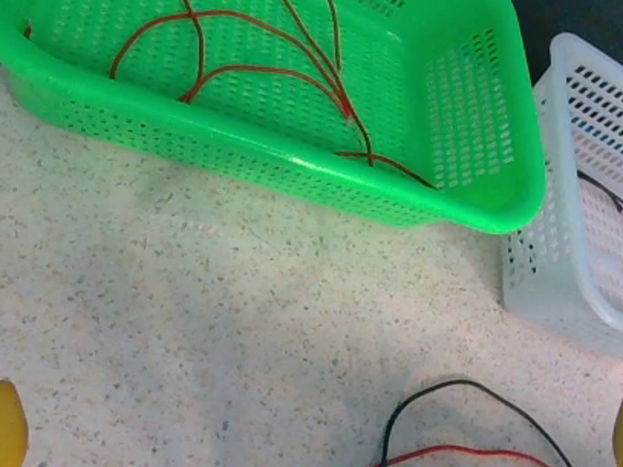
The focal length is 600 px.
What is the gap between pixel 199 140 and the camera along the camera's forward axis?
31.6cm

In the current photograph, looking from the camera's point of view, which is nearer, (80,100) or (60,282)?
(80,100)

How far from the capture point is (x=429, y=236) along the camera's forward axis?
473 mm

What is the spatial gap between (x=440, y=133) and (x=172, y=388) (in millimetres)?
289

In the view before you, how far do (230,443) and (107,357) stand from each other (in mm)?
82

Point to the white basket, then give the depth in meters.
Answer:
[554,276], 0.416 meters

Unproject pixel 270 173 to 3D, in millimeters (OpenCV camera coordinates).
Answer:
(-25, -36, 359)

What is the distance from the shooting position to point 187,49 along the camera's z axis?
0.409m

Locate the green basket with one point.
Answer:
(463, 192)

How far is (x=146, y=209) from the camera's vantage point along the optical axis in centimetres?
35.7

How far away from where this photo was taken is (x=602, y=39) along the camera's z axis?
0.592 meters

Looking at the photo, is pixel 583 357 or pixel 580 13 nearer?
pixel 583 357

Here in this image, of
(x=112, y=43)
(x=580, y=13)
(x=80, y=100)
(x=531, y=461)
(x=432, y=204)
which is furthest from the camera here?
(x=580, y=13)

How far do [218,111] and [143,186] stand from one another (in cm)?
7.8

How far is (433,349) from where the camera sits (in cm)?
43.5

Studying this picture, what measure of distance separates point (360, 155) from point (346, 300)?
0.366 ft

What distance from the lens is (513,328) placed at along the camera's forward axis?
48.7 centimetres

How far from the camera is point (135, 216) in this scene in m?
0.352

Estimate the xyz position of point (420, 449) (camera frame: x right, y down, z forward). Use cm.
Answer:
(7.1, 14.1, 39.9)
